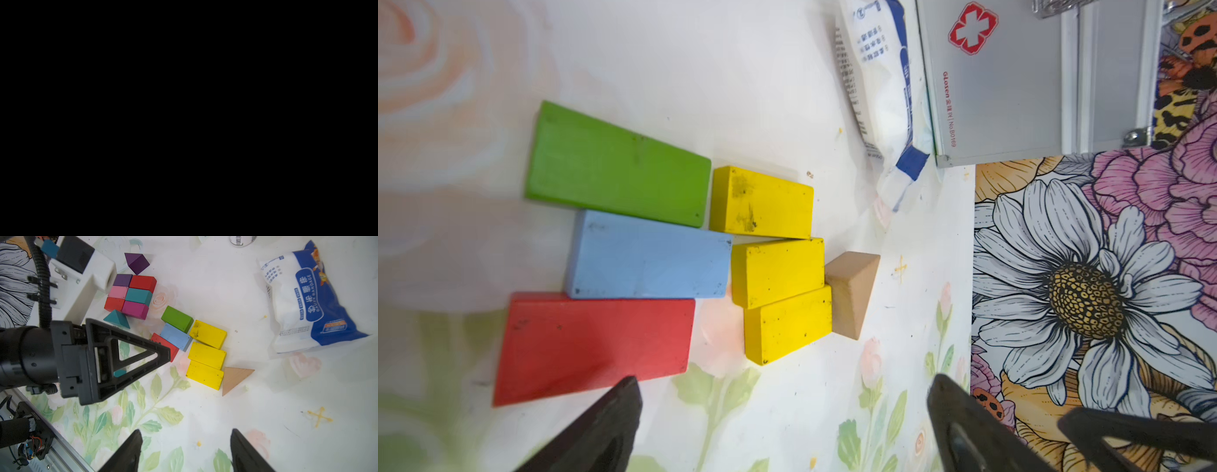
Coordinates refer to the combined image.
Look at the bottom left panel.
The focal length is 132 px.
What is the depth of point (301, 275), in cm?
17.4
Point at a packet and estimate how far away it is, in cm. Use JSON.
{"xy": [306, 303], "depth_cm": 17.1}
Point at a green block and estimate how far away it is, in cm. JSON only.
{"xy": [176, 319], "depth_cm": 25.7}
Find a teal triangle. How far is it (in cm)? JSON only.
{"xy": [116, 319], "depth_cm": 29.3}
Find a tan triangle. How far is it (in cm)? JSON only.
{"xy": [235, 379], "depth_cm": 19.2}
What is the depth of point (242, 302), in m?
0.231
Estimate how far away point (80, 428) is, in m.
0.326
